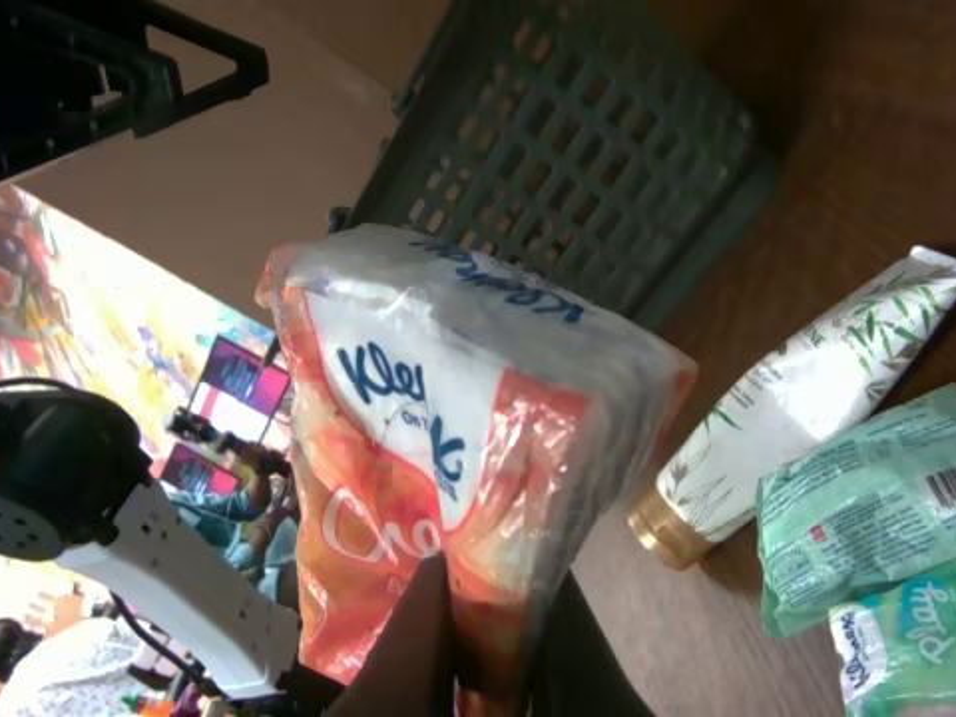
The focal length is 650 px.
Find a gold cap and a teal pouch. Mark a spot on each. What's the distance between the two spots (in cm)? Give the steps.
Gold cap: pixel (668, 536), depth ≈ 35.9 cm
Teal pouch: pixel (929, 486), depth ≈ 23.7 cm
Gap in the image plane ≈ 8.1 cm
Depth gap = 35.9 - 23.7 = 12.2 cm
Distance = √(gap in the image plane² + depth gap²) = √(8.1² + 12.2²) = 14.6 cm
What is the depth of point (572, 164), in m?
0.485
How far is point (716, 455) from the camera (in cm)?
34.9
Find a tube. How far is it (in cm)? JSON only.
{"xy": [817, 385], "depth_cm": 32.2}
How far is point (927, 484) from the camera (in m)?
0.237
